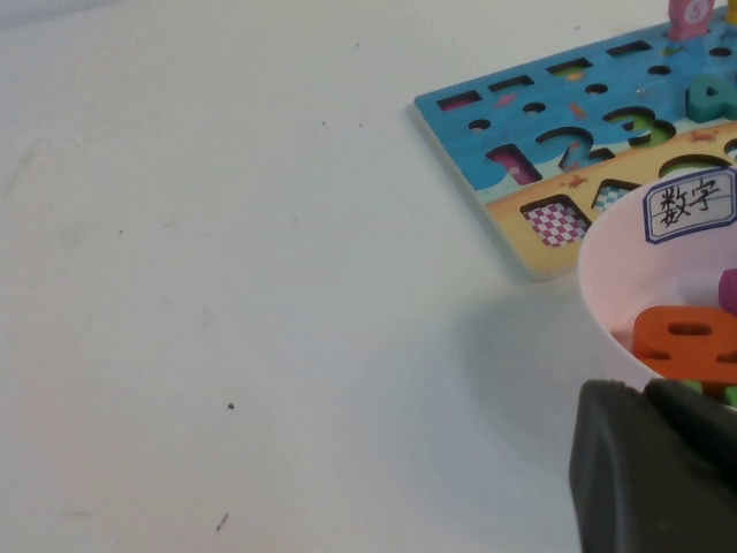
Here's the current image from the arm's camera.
Compute the depth of the pink bowl at [610, 264] in camera coordinates.
Around 0.259 metres
In terms of depth, which comes first from the camera: the point at [69, 333] or the point at [510, 418]?
The point at [510, 418]
What's the camera's distance to the point at [379, 530]?
Around 0.235 metres
Now determine: the point at [428, 267] or the point at [374, 423], which is farther from the camera?
The point at [428, 267]
Estimate the distance from the camera to the point at [653, 137].
Around 0.369 metres
Can you estimate how far the point at [428, 267] is from the pink bowl at [610, 264]?
Around 0.092 metres
